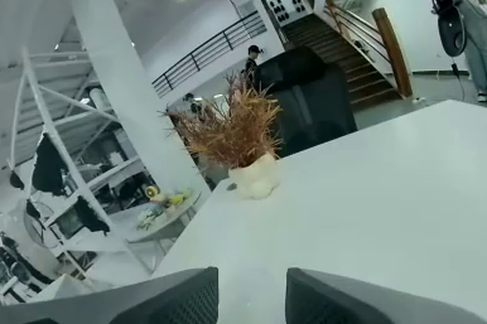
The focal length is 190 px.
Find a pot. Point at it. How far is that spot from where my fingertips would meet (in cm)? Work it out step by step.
Where the fingertips would meet: at (241, 264), depth ≈ 10.7 cm
Pot: at (255, 177), depth ≈ 40.3 cm
Forward = object depth - fingertip depth = 40.3 - 10.7 = 29.6 cm
Right of the fingertips ≈ 1.1 cm
Down from the fingertips ≈ -4.7 cm
Straight-line distance = √(forward² + right² + down²) = √(29.6² + 1.1² + (-4.7)²) = 30.0 cm
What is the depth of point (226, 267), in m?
0.281
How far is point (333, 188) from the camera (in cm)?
34.0
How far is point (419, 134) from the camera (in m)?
0.350
